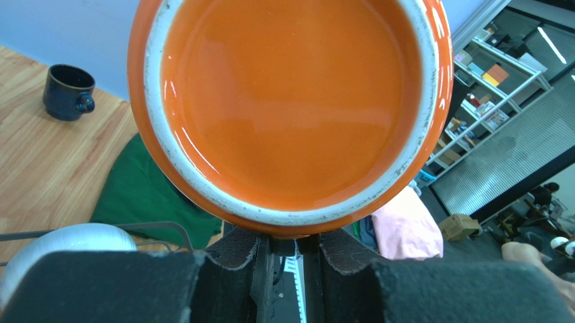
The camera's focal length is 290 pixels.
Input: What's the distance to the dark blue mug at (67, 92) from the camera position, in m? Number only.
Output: 0.469
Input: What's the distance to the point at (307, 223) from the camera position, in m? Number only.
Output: 0.087
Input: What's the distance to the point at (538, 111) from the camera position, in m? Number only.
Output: 3.149
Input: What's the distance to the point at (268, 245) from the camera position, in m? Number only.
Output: 0.082
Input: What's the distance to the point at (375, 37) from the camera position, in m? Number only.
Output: 0.082
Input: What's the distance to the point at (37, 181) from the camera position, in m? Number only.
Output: 0.415
